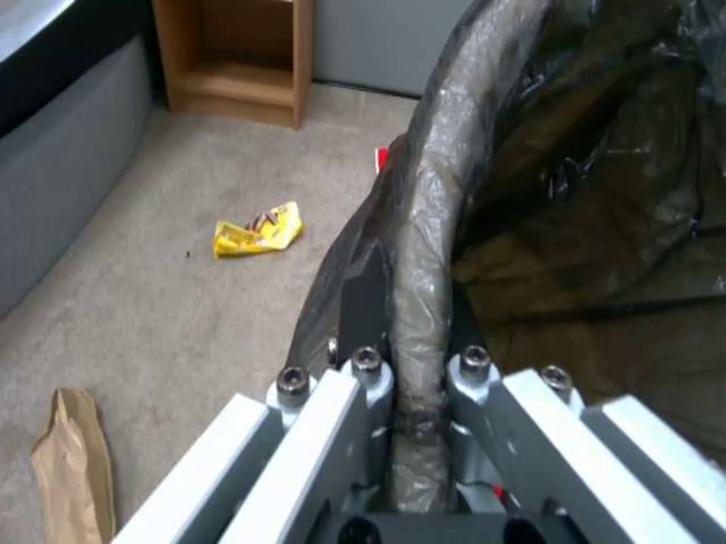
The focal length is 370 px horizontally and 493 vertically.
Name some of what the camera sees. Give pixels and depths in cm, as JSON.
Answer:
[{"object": "yellow wrapper", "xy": [258, 228], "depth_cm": 78.5}, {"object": "brown paper bag", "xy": [72, 462], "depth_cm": 43.0}]

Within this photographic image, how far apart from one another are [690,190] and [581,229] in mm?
53

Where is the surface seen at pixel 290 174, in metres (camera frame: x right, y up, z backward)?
(-0.183, 0.196, -0.957)

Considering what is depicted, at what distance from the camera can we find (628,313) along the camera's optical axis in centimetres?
22.7

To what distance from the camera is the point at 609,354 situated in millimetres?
233

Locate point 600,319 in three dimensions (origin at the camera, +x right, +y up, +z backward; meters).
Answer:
(0.156, -0.022, -0.236)

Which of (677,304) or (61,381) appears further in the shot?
(61,381)

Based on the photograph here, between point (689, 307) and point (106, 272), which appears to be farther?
point (106, 272)

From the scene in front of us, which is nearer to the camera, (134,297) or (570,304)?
(570,304)

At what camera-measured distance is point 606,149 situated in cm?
20.6

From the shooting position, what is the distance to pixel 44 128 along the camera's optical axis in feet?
2.092

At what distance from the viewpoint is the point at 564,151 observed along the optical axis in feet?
0.686

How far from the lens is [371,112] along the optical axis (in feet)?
4.010

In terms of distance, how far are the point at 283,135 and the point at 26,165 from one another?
1.950 feet

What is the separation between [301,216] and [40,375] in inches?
20.21

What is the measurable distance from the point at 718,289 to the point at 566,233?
7.7 cm

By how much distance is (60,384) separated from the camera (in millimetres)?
550

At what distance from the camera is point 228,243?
2.399 ft
